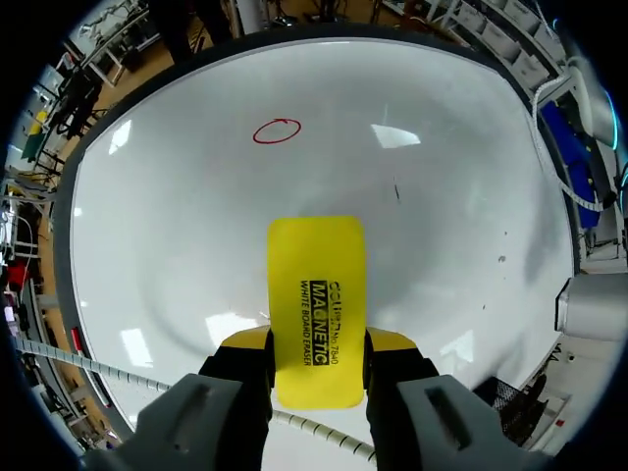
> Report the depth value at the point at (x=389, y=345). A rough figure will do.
8 cm
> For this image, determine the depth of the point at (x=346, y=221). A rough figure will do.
10 cm
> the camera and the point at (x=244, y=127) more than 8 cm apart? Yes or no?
Yes
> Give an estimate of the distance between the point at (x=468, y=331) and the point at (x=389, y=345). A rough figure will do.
14 cm
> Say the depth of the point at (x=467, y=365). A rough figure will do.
14 cm
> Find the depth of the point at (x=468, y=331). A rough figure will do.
15 cm
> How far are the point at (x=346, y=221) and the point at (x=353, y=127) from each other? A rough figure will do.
11 cm
